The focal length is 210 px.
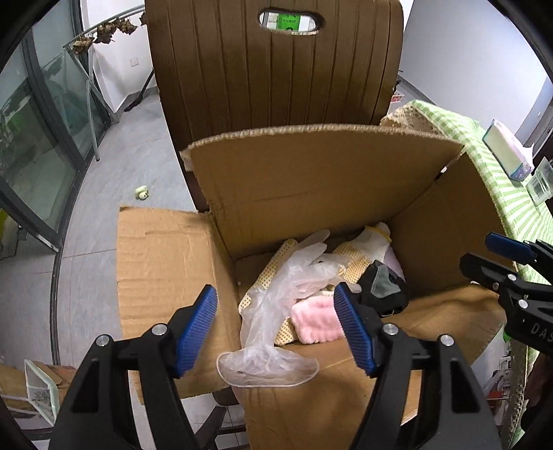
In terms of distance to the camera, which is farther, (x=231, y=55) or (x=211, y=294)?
(x=231, y=55)

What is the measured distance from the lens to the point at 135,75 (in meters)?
1.38

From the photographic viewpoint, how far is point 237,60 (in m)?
0.22

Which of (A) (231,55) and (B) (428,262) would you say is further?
(B) (428,262)

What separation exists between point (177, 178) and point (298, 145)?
3.711 feet

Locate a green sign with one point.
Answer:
[289,21]

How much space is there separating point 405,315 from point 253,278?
0.25 metres

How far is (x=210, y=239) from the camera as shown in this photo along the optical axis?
18.6 cm

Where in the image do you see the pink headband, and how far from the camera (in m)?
(316,320), 0.255 m

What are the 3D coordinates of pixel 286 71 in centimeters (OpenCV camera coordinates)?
(1.6, -23.8, 24.8)

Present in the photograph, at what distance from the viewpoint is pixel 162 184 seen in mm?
1063

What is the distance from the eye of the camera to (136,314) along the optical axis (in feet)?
0.39

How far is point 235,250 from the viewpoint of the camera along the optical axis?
308 mm

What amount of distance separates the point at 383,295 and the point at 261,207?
225 mm

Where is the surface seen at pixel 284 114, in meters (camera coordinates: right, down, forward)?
(0.015, -0.192, 0.304)

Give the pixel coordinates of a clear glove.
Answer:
(276, 304)

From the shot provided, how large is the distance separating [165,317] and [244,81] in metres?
0.30

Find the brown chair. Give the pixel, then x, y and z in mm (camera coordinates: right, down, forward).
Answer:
(276, 66), at (2, -242, 238)

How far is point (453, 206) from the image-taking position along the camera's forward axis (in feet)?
0.69

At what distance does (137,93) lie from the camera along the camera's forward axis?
62.21 inches

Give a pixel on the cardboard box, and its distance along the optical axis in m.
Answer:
(310, 180), 0.190 m

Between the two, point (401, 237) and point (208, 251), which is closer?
point (208, 251)
